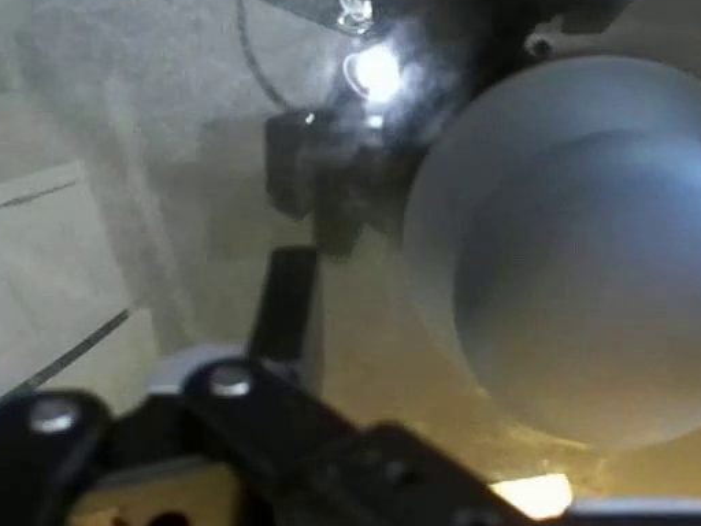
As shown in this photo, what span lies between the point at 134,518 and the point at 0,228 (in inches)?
4.72

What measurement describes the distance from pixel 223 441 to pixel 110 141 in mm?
119

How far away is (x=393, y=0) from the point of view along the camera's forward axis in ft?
0.65

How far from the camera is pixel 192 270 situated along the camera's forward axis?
22.3 cm

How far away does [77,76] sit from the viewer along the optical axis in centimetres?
20.7

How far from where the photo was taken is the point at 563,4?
0.644 ft

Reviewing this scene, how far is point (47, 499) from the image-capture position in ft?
0.32

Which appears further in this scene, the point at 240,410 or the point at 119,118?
the point at 119,118

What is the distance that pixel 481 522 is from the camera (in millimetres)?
87

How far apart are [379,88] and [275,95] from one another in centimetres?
2.2

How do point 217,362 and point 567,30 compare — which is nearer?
point 217,362

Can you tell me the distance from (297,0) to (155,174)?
4.8cm

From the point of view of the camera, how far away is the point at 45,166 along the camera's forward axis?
0.702ft

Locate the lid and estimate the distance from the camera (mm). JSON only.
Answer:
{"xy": [145, 36], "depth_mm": 204}

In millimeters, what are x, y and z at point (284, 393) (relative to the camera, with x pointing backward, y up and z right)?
(-117, -15, -7)

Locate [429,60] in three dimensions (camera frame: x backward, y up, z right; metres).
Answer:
(-0.200, 0.041, 0.016)

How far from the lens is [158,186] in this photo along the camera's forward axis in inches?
8.50
